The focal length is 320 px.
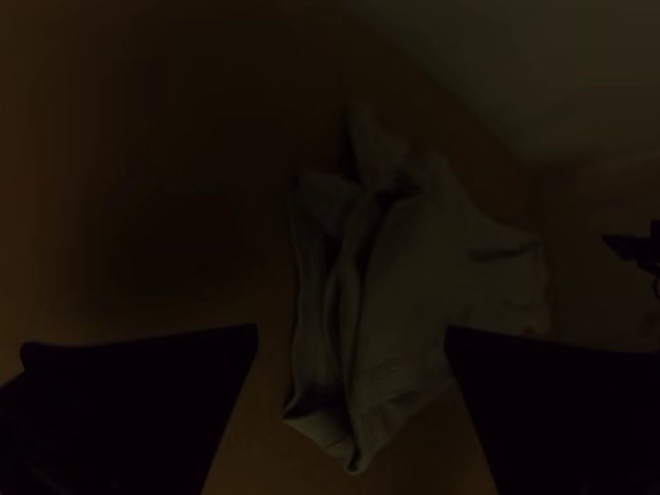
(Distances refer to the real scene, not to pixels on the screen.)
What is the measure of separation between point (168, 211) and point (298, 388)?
0.364 ft

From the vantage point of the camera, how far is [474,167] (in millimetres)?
435

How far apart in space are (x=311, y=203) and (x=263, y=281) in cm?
5.4

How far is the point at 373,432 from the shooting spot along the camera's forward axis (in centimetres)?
17.8

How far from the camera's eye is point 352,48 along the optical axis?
276 mm

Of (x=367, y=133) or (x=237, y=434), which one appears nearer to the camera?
(x=237, y=434)

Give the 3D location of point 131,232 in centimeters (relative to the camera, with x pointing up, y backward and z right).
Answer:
(0.7, -12.1, -8.8)

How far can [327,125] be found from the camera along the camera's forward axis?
0.725ft

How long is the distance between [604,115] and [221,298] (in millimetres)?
927

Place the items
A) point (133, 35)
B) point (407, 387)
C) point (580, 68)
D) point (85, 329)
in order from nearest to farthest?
1. point (85, 329)
2. point (133, 35)
3. point (407, 387)
4. point (580, 68)

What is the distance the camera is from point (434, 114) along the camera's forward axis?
374 mm

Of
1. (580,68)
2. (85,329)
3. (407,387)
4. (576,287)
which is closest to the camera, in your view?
(85,329)

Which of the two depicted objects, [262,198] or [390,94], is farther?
[390,94]

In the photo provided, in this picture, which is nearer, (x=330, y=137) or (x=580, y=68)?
(x=330, y=137)

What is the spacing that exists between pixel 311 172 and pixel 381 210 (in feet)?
0.161

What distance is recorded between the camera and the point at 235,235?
0.156 m

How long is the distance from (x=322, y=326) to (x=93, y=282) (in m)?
0.120

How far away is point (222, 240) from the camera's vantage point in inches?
5.93

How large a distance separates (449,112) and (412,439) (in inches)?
16.90

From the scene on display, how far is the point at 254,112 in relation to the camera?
18.0cm

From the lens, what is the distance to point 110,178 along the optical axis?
0.117 meters

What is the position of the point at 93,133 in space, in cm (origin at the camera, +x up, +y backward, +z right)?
(5.4, -11.3, -11.4)

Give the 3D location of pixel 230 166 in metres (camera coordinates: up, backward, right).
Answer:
(0.044, -0.162, -0.054)
